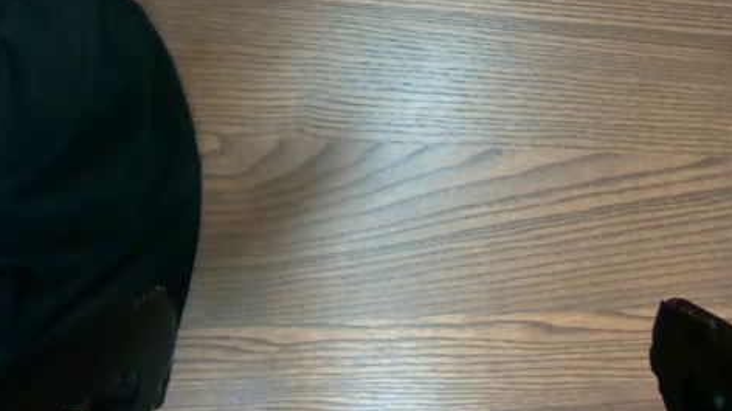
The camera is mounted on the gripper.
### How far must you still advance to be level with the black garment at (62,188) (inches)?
6.8in

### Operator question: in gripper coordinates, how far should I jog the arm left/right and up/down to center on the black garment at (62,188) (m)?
0.203m to the left and 0.079m down

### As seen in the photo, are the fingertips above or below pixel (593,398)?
above

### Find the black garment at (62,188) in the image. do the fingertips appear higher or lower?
lower

